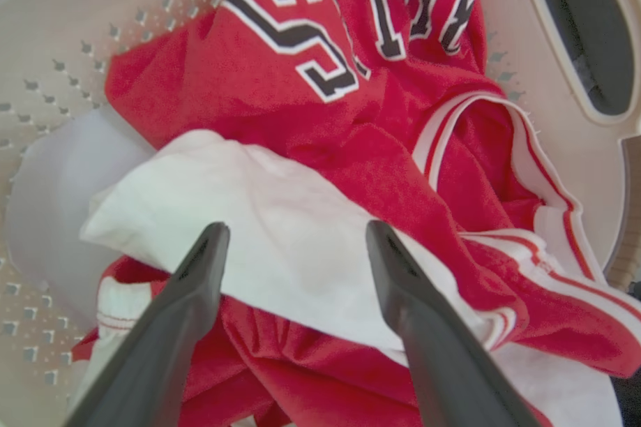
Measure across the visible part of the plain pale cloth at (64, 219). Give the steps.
Physical size ≈ 9.6 cm
Edges: (43, 282), (104, 106)
Size in pixels = √((104 - 43)² + (282 - 106)²) = 186 px
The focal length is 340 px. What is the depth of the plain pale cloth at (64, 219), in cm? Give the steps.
Distance from the camera = focal length · physical size / size in pixels = 340 · 9.6 / 186 = 17.5 cm
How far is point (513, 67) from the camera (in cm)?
17.9
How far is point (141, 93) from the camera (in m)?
0.164
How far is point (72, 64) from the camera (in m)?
0.147
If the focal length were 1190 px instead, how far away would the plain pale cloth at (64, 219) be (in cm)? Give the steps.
Distance from the camera = focal length · physical size / size in pixels = 1190 · 9.6 / 186 = 61.4 cm
